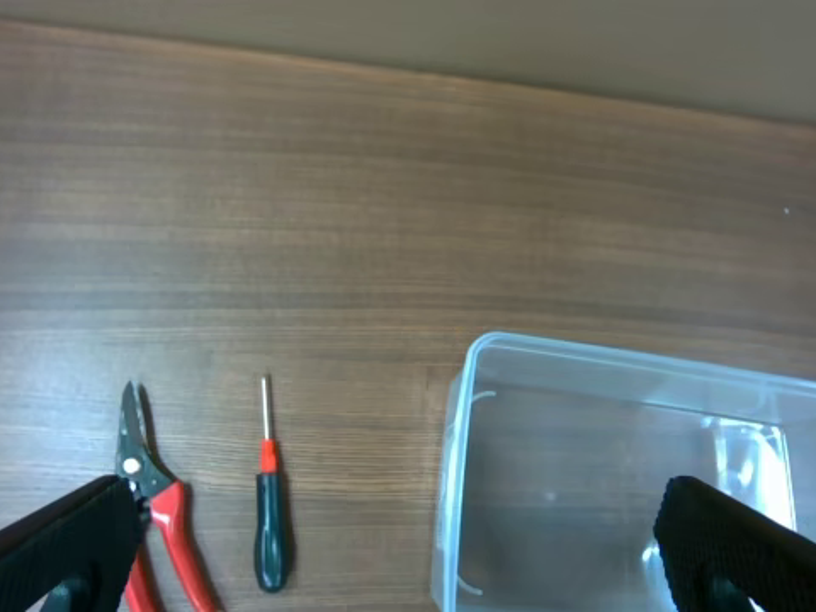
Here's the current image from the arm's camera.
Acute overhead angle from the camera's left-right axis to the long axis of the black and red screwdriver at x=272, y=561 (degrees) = 86
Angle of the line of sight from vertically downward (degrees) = 20
